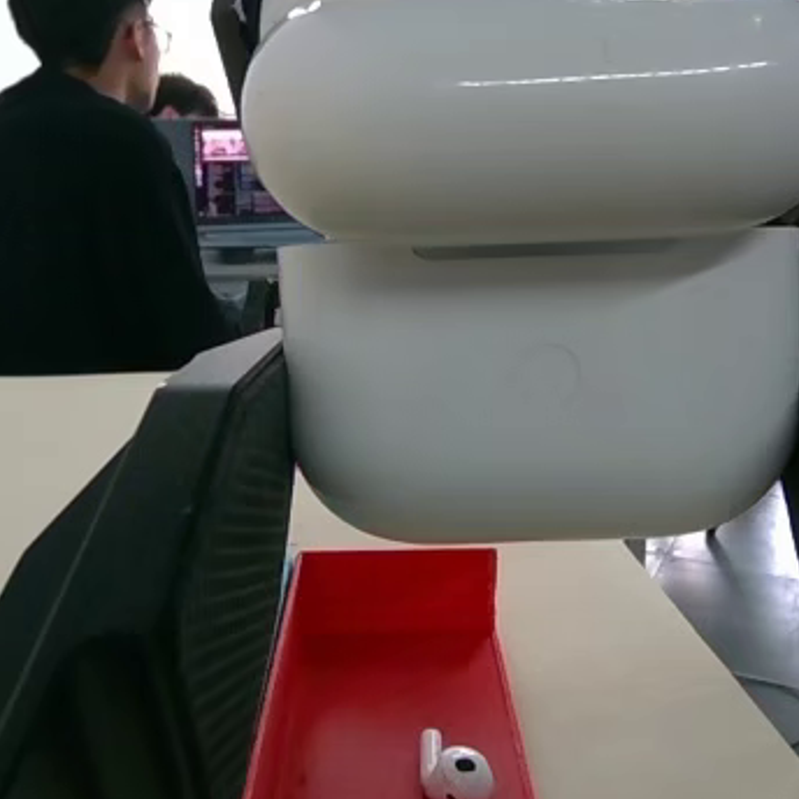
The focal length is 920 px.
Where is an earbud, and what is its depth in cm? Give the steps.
Pixel: (456, 776)
Edges: (421, 768), (491, 768)
Size in pixels = 491 - 421 = 70 px
Physical size ≈ 2.3 cm
Depth = focal length · physical size / size in pixels = 920 · 2.3 / 70 = 30.2 cm
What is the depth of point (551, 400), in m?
0.09
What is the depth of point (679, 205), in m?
0.08
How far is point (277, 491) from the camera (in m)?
0.09
